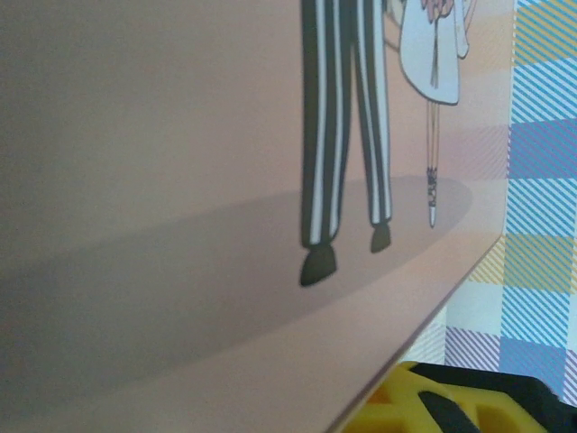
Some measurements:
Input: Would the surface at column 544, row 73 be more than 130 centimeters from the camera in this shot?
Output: No
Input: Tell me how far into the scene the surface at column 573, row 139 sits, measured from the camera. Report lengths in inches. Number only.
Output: 20.3
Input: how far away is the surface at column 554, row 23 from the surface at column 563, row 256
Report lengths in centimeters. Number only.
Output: 34.8
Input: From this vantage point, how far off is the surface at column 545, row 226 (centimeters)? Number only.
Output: 54.3
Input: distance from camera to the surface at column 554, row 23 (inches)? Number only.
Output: 20.4
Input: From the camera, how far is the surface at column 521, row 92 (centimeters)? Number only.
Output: 54.7
